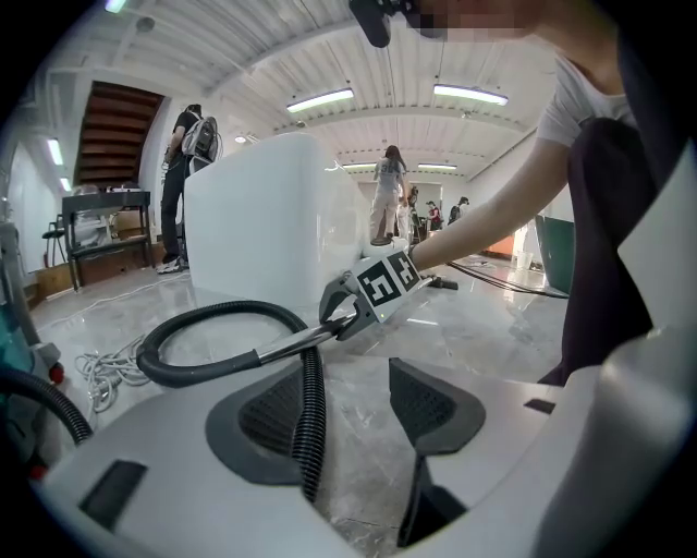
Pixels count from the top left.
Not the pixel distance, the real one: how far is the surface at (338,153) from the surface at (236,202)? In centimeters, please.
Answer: approx 547.1 centimeters
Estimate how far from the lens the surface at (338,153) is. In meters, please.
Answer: The camera is 4.441 meters from the surface at (338,153).
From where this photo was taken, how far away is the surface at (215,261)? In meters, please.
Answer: The surface at (215,261) sits about 0.607 meters away.
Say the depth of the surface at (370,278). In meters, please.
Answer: It's about 0.221 meters away.
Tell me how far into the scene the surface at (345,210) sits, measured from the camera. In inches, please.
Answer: Somewhere near 31.7 inches.
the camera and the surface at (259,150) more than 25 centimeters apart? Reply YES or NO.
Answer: YES.
